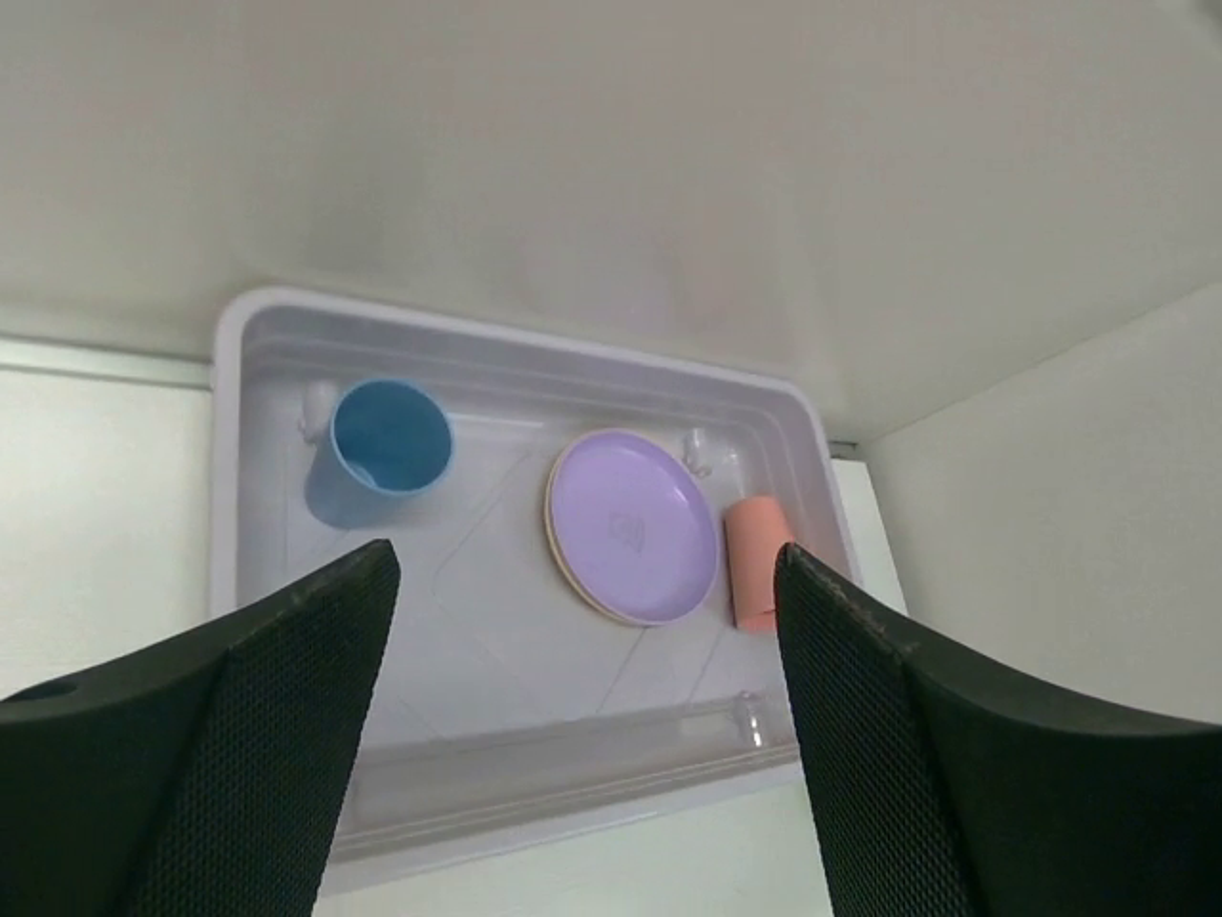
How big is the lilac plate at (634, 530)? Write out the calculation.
Actual size ≈ 19.9 cm
Edges: (581, 438), (682, 615)
Apparent size = √((682 - 581)² + (615 - 438)²) = 204 px
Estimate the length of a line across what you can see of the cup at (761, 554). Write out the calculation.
Actual size ≈ 14.1 cm
Edges: (755, 497), (769, 631)
Apparent size = √((769 - 755)² + (631 - 497)²) = 135 px
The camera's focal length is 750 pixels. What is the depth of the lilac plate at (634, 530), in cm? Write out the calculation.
Distance from the camera = focal length · actual size / apparent size = 750 · 19.9 / 204 = 73.2 cm
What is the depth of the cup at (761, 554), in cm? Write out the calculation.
Distance from the camera = focal length · actual size / apparent size = 750 · 14.1 / 135 = 78.3 cm
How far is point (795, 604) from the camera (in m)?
0.128
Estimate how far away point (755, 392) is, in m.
0.809
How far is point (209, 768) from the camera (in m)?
0.080
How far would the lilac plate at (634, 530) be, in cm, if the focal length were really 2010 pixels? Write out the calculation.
Distance from the camera = focal length · actual size / apparent size = 2010 · 19.9 / 204 = 196.1 cm
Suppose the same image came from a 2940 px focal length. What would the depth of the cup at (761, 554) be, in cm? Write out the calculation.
Distance from the camera = focal length · actual size / apparent size = 2940 · 14.1 / 135 = 307.1 cm
